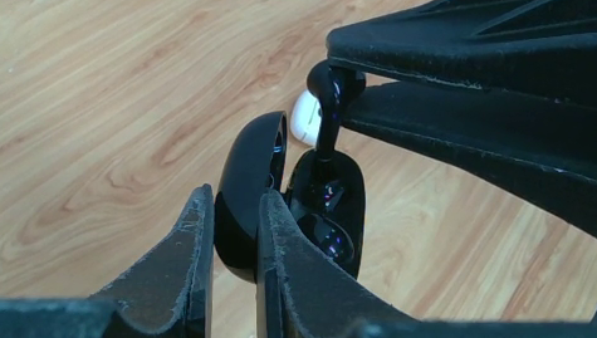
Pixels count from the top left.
Question: depth of pixel (135, 259)
[millimetres] Tell me briefly.
Answer: 401 mm or so.

Question: How distant is pixel (97, 196) from pixel (135, 259) in millimetres? Tell me briefly.
Answer: Just about 58 mm.

Question: Give the depth of pixel (440, 308) relative to the camera. [millimetres] Tell me briefly.
Answer: 476 mm.

Question: How far is pixel (97, 196) from me, looking through this camera in millimetres? Tell me briefly.
Answer: About 411 mm.

Question: What distance is pixel (562, 333) from the camera at in millimetres? Tell me briefly.
Answer: Roughly 37 mm from the viewpoint.

Question: What's farther from the viewpoint: pixel (104, 238) or pixel (532, 0)? Tell me briefly.
Answer: The more distant is pixel (104, 238).

Question: If I'm looking through this camera, how far away is pixel (355, 233) in millimetres? Tell me briefly.
Answer: Approximately 155 mm.

